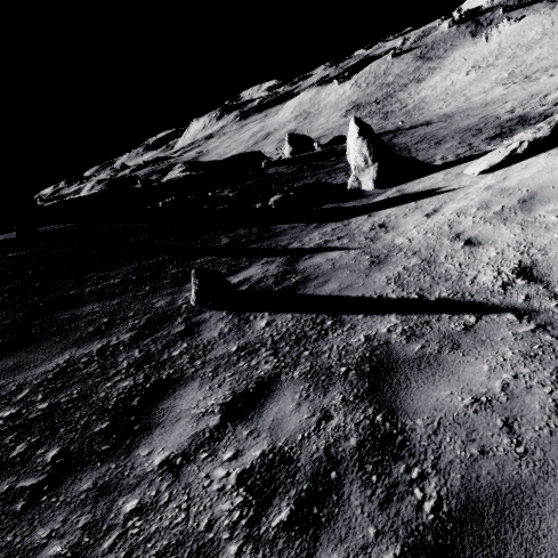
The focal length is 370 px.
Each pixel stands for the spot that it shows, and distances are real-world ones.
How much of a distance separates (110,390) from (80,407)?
294mm

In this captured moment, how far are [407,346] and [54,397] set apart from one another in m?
3.57

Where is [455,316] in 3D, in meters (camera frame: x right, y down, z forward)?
(1.82, 0.39, 3.59)

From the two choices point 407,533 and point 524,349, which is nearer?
point 407,533

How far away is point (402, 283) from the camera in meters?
4.70

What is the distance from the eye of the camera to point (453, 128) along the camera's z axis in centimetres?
2822

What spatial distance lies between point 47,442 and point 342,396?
99.4 inches

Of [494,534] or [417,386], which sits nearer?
[494,534]

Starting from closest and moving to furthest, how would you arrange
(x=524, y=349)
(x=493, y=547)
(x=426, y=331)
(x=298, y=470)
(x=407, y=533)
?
1. (x=493, y=547)
2. (x=407, y=533)
3. (x=298, y=470)
4. (x=524, y=349)
5. (x=426, y=331)

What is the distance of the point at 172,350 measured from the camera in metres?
4.40

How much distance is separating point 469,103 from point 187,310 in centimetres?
4919

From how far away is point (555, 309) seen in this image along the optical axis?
3222mm

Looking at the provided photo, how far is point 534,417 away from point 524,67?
65.7 m

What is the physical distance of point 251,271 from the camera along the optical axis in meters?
6.86

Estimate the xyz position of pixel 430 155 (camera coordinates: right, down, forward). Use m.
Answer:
(8.44, -6.76, 19.94)

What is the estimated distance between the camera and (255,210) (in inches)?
541

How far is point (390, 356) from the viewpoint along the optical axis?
324 cm

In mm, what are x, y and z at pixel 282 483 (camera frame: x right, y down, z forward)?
(27, 1301, 2256)

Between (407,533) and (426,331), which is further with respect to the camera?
(426,331)

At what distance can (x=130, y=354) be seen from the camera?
14.8 ft

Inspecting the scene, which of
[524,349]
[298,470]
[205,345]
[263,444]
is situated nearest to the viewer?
[298,470]

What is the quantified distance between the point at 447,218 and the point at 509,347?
3949 millimetres

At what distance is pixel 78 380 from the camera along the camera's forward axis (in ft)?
13.5
